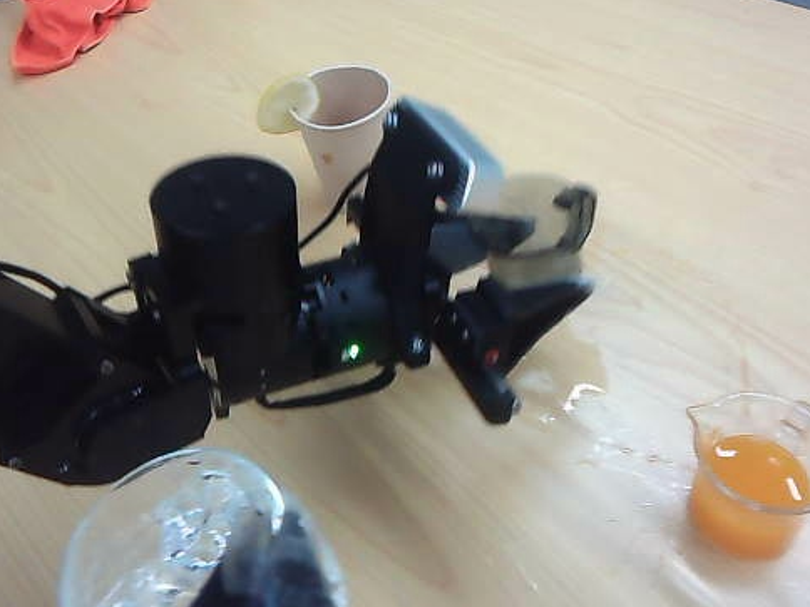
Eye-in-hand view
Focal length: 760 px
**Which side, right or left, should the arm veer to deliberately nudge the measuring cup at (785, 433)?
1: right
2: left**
1

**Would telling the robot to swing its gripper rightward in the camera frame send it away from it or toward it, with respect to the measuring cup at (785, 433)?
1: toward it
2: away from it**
1

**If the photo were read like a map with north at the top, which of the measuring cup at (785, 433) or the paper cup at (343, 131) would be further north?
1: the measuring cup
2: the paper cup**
2

